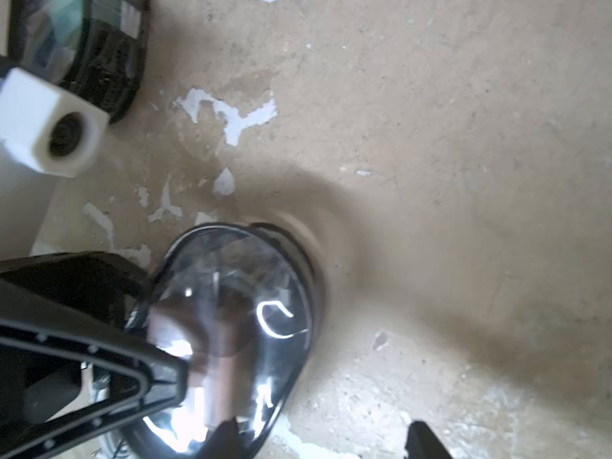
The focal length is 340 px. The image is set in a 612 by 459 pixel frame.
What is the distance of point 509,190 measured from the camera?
127 millimetres

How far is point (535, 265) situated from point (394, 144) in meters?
0.07

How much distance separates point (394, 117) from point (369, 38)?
36mm

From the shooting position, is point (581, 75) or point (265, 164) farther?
point (265, 164)

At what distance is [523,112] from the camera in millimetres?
126

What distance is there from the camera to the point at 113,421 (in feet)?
0.42

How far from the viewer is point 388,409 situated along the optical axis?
0.473ft

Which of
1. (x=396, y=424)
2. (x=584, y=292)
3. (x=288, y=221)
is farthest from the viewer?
(x=288, y=221)

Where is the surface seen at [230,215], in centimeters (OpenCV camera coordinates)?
(-4.0, -0.7, 18.4)

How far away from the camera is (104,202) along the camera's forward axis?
0.758ft

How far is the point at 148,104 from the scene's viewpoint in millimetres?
214

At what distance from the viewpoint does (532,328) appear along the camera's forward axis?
122 mm

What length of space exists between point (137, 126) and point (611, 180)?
0.787ft

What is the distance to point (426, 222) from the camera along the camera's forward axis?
14.0 centimetres

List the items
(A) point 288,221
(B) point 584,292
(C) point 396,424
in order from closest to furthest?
1. (B) point 584,292
2. (C) point 396,424
3. (A) point 288,221

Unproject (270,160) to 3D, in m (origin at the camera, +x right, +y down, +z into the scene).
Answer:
(-0.018, -0.032, 0.175)

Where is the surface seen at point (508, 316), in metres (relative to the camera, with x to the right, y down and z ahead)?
(0.078, 0.032, 0.125)

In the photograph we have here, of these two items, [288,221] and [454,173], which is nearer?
[454,173]

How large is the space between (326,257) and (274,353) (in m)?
0.05

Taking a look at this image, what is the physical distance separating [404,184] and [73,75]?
0.18 metres

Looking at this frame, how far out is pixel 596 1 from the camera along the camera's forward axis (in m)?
0.12

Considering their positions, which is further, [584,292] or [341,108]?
[341,108]

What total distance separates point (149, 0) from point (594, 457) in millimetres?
304
